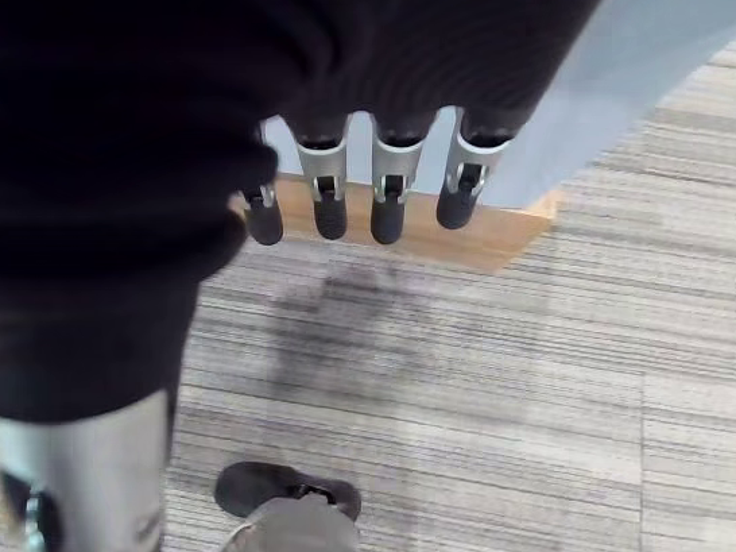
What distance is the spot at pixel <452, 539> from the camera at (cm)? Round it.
It's 55 centimetres away.
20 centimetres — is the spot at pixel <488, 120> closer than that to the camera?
yep
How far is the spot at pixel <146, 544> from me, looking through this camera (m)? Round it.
I'd estimate 0.08 metres.
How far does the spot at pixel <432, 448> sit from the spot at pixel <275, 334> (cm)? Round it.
27 centimetres
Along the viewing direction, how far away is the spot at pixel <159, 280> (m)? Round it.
0.06 metres, roughly.
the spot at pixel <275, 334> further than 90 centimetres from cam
nope
